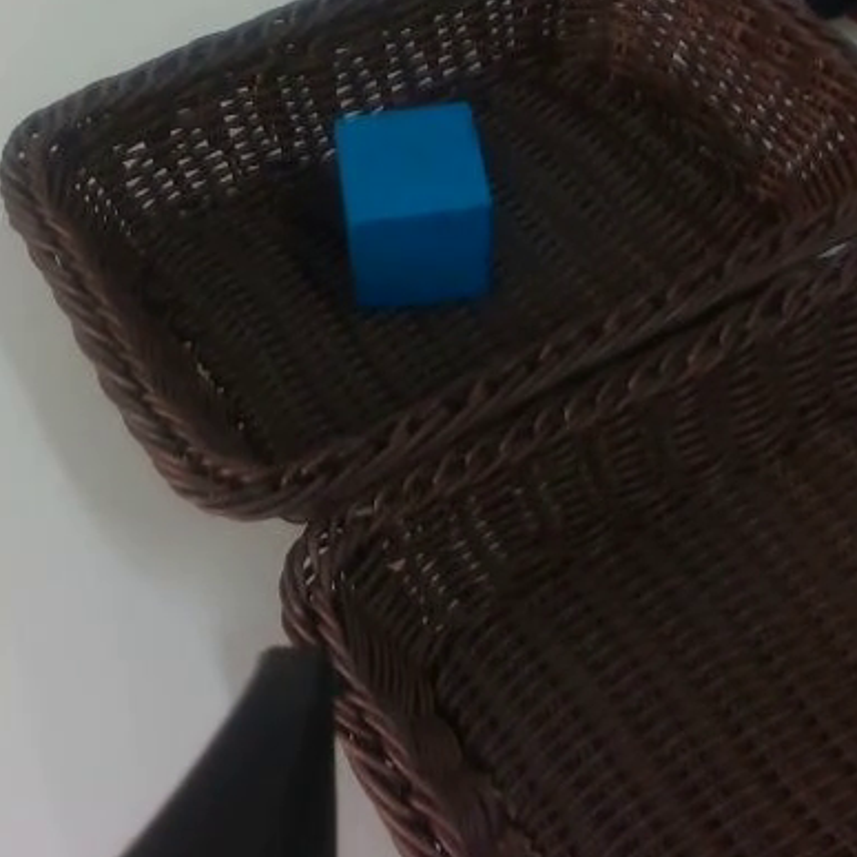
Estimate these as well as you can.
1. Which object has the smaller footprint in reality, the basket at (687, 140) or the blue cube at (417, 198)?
The blue cube.
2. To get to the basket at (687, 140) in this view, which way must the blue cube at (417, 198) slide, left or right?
Right.
